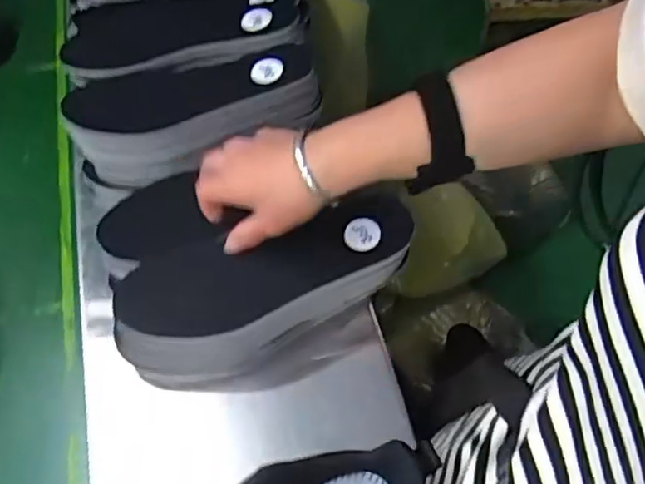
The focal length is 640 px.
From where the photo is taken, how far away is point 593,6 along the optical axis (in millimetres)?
1547

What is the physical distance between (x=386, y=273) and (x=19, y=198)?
1.198 feet

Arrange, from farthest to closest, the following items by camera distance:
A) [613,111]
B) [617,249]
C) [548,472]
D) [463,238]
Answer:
[463,238]
[613,111]
[548,472]
[617,249]

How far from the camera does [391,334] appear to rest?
1.086 metres

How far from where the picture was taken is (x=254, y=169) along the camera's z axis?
0.445 metres

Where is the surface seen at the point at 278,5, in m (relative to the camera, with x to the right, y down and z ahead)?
(-0.046, -0.248, 0.674)

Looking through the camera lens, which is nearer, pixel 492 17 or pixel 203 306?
pixel 203 306

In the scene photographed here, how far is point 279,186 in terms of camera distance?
1.411 ft

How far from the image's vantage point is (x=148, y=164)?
54.4 cm

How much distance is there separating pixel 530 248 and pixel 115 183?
99.4 centimetres

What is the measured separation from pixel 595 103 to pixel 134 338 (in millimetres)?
338

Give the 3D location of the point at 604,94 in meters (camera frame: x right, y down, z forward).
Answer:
(0.158, -0.083, 0.371)

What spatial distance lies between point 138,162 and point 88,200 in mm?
74

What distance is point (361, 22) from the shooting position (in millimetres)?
1168

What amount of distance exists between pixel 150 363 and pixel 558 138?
12.50 inches

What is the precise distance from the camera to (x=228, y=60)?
568mm

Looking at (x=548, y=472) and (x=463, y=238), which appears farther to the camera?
(x=463, y=238)

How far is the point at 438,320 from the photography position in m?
1.114

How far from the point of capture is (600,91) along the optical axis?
370 mm

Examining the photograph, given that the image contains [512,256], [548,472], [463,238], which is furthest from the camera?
[512,256]

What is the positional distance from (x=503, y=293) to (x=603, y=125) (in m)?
1.024

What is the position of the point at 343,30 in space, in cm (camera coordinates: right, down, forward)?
(3.8, -38.5, 117.8)

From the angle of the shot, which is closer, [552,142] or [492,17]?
[552,142]
